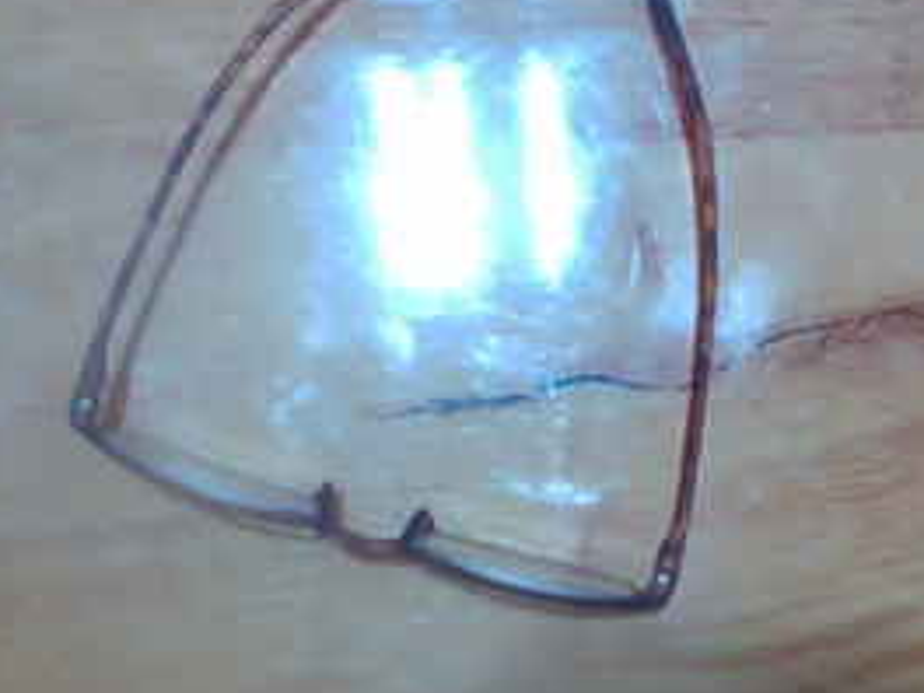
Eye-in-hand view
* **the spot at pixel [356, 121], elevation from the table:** 0 cm
